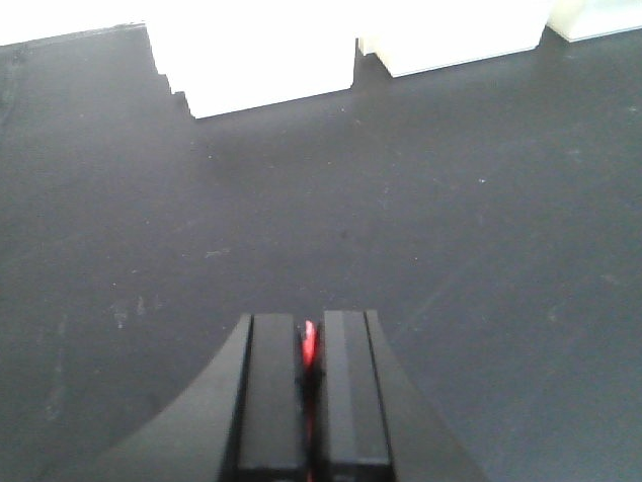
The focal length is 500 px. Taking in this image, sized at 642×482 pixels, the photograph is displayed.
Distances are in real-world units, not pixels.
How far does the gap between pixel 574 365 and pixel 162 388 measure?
0.638 ft

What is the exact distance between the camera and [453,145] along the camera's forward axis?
35.8 centimetres

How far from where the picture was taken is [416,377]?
0.24 metres

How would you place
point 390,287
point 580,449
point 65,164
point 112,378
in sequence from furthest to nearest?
point 65,164 > point 390,287 > point 112,378 > point 580,449

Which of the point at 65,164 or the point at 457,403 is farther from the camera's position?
the point at 65,164

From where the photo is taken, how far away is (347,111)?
0.40 m

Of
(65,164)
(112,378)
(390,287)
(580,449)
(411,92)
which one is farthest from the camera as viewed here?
(411,92)

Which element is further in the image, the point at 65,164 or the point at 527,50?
the point at 527,50

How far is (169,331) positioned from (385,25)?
0.26 m

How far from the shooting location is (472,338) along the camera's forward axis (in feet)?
0.83

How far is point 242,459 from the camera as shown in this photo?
7.4 cm

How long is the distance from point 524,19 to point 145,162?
0.31m

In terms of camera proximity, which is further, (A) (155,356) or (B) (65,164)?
(B) (65,164)

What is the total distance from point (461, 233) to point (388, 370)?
222 millimetres

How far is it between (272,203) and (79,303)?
0.13 m

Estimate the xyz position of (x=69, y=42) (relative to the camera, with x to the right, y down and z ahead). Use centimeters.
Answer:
(-27.2, -21.5, 52.9)

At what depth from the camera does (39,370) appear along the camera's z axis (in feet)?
0.84

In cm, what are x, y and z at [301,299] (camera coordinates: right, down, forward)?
(-1.1, 3.2, 27.5)

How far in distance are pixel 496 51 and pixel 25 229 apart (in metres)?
0.38

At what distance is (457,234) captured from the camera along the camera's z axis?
0.30 meters

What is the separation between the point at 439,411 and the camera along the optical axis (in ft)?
0.75

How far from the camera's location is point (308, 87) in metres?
0.39

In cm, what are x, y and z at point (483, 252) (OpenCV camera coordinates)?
(9.3, 0.7, 28.9)
